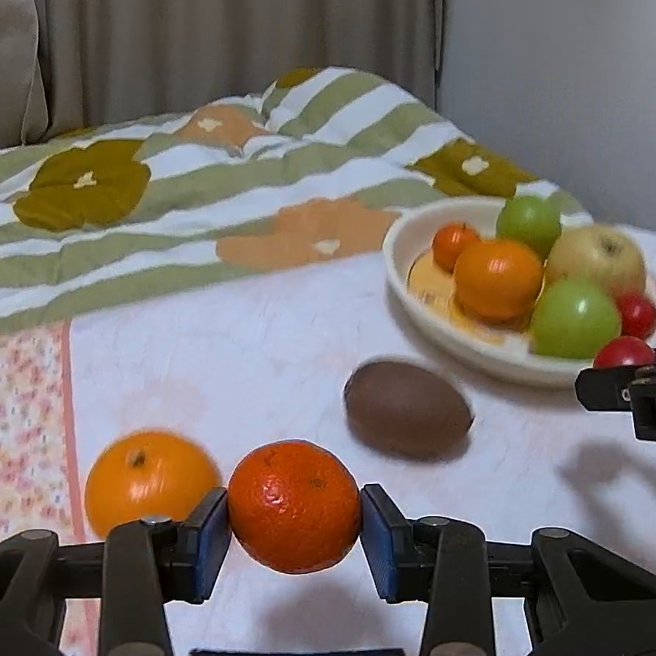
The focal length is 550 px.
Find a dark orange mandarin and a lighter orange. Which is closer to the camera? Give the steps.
Dark orange mandarin: at (293, 507), depth: about 13.2 cm
Lighter orange: at (148, 479), depth: about 21.0 cm
Comparison: 13.2 < 21.0
Closer: dark orange mandarin
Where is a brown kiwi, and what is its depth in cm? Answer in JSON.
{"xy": [408, 409], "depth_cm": 25.6}
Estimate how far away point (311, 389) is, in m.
0.307
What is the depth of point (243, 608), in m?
0.216
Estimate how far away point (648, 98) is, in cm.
75.2
